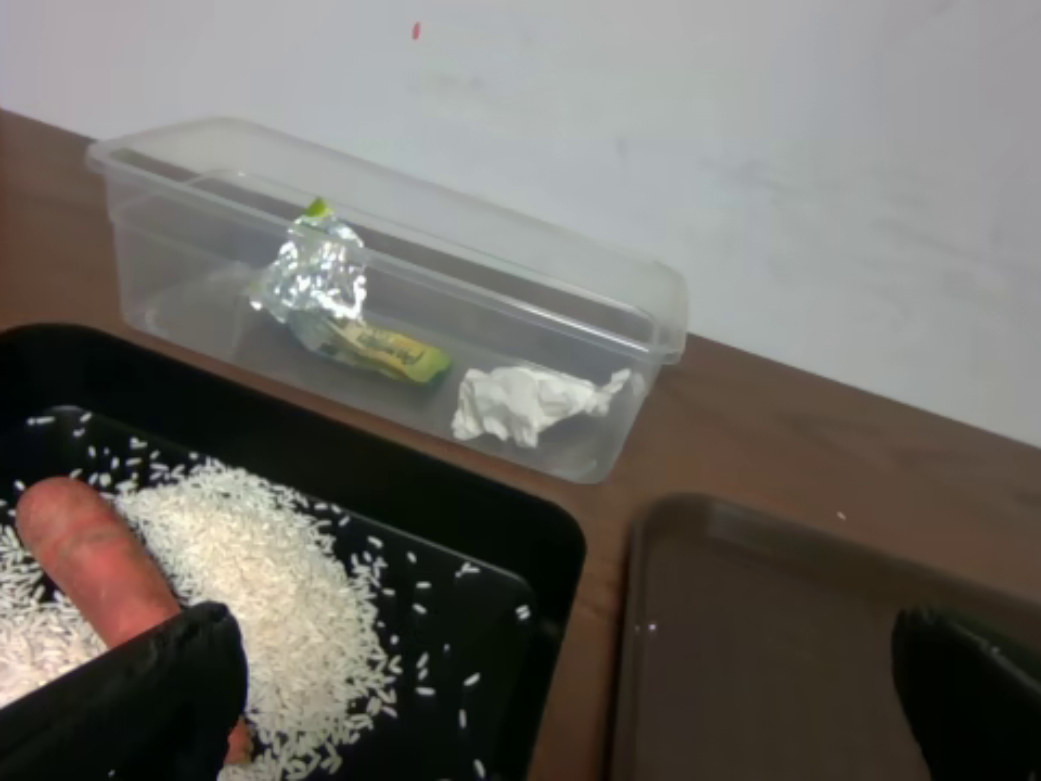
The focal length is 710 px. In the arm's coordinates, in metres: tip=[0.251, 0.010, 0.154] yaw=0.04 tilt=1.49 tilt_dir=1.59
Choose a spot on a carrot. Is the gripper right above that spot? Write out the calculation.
Carrot: at (87, 549)
Where the gripper would land: below the picture
Offset right in the picture ~ -0.131 m
Offset up in the picture ~ 0.117 m
Picture right, in the arm's axes = (cos(yaw), sin(yaw)) = (cos(0.04), sin(0.04)) = (0.999, 0.040)
Picture up, in the arm's axes = (-sin(yaw), cos(yaw)) = (-0.040, 0.999)
Move = offset right * picture right + offset up * picture up = -0.131 * (0.999, 0.040) + 0.117 * (-0.040, 0.999) = (-0.136, 0.112) m
Target = tip + move = (0.251, 0.010) + (-0.136, 0.112) = (0.115, 0.122) m
Length of the move = sqrt((-0.136)**2 + 0.112**2) = 0.176 m
Lined up (within 0.02 m)? 0.176 >= 0.02, so no
